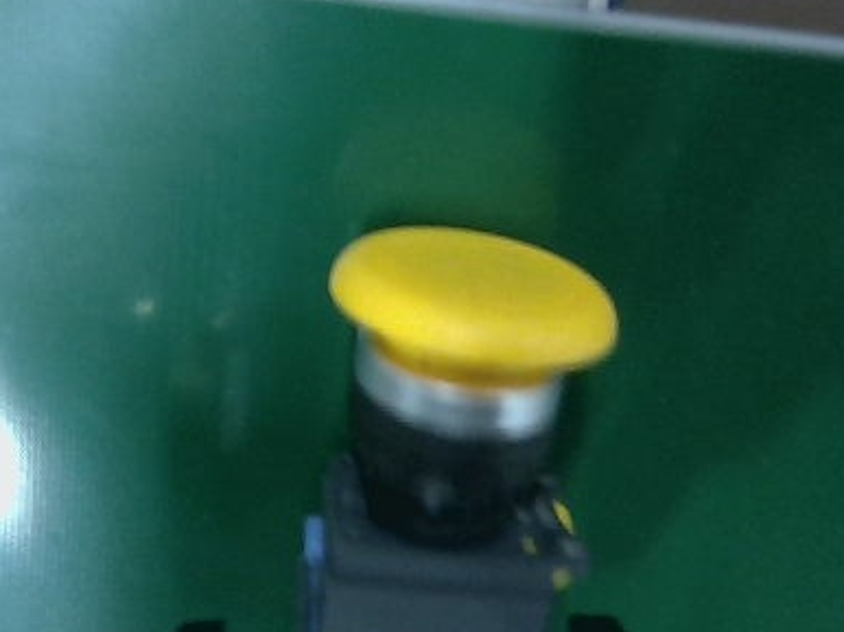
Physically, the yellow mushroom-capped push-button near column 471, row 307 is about 4.0 cm in length.
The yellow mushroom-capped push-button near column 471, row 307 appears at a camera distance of 13.6 cm.
